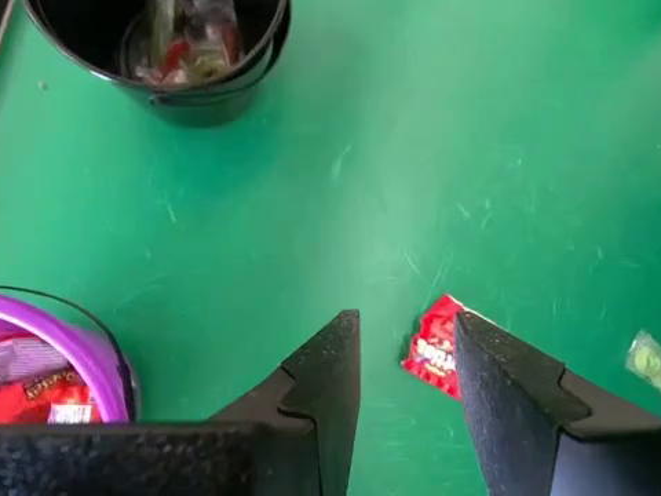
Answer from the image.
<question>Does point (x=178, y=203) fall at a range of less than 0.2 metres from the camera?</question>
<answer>no</answer>
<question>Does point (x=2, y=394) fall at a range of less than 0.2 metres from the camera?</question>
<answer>no</answer>
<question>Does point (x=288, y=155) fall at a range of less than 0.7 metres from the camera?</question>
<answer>yes</answer>
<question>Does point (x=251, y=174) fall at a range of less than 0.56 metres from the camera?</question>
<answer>yes</answer>
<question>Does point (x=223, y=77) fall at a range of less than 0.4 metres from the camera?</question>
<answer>yes</answer>
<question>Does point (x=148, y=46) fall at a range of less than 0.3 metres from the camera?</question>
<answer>no</answer>
